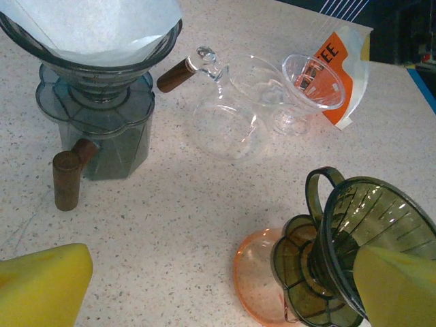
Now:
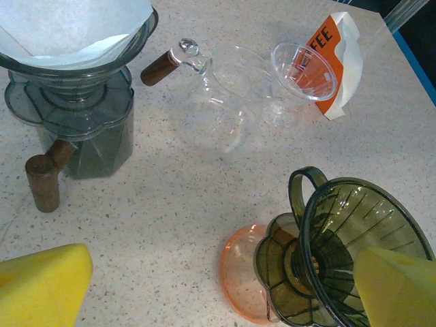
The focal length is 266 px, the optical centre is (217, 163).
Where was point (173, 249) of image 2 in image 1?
[187, 252]
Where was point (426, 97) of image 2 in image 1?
[430, 111]
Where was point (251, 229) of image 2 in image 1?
[264, 234]
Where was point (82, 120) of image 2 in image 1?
[105, 119]
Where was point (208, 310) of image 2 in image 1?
[221, 314]
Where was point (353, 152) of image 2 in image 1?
[361, 161]
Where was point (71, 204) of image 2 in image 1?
[88, 204]
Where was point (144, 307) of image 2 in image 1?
[158, 309]
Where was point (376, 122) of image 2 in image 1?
[382, 133]
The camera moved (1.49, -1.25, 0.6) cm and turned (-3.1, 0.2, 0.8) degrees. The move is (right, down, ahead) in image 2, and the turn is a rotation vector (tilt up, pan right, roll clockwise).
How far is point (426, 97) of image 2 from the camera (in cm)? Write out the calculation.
Same point in image 1: (430, 111)
Lens distortion: small
With the camera's turn undone = (430, 111) rotated by (3.1, -0.2, -0.8) degrees = (430, 93)
Disparity in x = 430 − 426 = 4 px, too small to triangulate
Estimated depth ≈ 62.9 cm
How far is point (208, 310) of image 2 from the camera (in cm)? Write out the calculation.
Same point in image 1: (221, 314)
Lens distortion: small
With the camera's turn undone = (221, 314) rotated by (3.1, -0.2, -0.8) degrees = (222, 295)
Disparity in y = 295 − 310 = -15 px
Pixels from centre = 295 − 163 = 132 px
Depth = (focal length × move down − pixels from centre × move ahead) / disparity = (266 × (-1.25) − 132 × 0.6) / (-15) = (-332.5 − 79.2) / (-15) = -411.7 / (-15) = 27.4 cm
